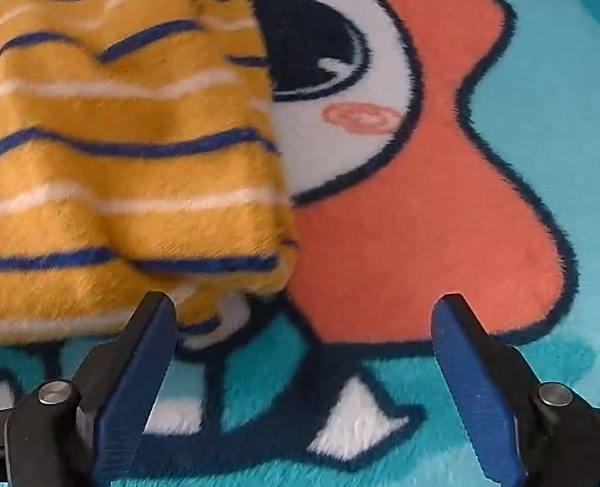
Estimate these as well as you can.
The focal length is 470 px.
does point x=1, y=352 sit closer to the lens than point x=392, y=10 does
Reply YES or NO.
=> YES
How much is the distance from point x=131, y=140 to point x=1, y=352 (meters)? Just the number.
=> 0.109
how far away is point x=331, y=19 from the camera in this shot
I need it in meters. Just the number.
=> 0.247
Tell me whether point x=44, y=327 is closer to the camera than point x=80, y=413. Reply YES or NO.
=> NO
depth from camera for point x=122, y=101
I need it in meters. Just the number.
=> 0.143
